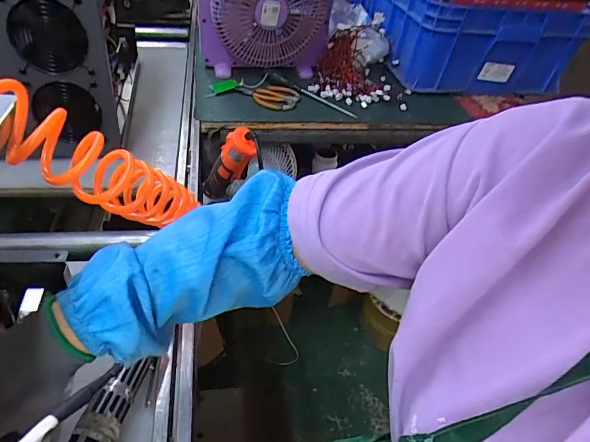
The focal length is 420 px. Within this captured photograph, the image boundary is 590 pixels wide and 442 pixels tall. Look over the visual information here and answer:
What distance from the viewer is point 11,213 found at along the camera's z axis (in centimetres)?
70.2

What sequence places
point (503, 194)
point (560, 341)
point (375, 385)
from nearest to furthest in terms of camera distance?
point (560, 341) → point (503, 194) → point (375, 385)

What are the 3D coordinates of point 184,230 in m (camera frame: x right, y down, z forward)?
(-0.091, 0.008, 0.332)

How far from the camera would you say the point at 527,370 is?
0.707 feet

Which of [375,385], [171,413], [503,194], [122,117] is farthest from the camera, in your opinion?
[375,385]

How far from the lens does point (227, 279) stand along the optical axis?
337 mm

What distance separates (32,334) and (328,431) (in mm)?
1005

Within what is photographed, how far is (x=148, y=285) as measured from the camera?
0.312m

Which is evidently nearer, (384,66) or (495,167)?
(495,167)

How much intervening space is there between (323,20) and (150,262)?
2.969ft

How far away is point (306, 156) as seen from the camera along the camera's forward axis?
1.302 m

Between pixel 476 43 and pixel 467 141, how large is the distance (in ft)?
2.884

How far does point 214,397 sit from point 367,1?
1.180 meters

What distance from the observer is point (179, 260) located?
316mm

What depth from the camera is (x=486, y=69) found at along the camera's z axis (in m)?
1.053

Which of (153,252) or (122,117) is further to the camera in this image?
(122,117)

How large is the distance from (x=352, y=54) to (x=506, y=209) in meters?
0.957

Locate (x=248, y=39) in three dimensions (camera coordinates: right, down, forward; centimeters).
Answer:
(-11.1, -41.0, 95.8)

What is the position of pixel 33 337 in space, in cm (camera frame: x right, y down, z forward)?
(-21.0, 9.3, 30.8)

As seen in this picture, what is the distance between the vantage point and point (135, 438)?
1.359 ft

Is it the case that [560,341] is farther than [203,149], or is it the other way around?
[203,149]

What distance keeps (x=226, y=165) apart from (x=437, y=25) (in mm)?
617

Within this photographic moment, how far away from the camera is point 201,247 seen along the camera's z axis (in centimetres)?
31.9
